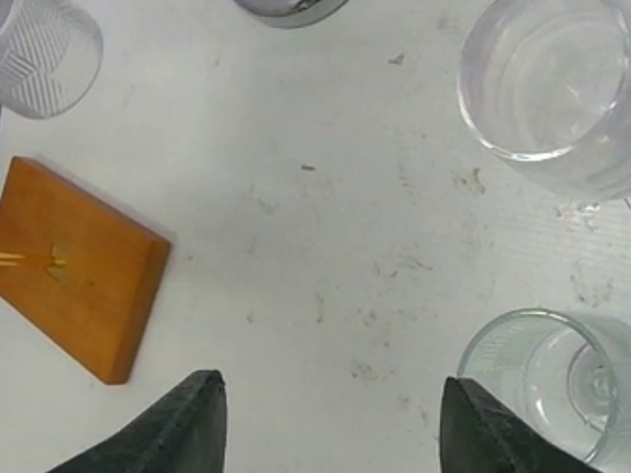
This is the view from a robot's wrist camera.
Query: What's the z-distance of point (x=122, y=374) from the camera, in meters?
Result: 0.633 m
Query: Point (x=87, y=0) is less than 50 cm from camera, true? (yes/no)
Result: No
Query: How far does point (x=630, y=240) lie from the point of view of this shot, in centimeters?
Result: 40.6 cm
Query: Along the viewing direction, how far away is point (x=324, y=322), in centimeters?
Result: 52.3 cm
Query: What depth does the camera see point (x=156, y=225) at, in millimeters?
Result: 635 mm
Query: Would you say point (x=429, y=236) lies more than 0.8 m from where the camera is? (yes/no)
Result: No
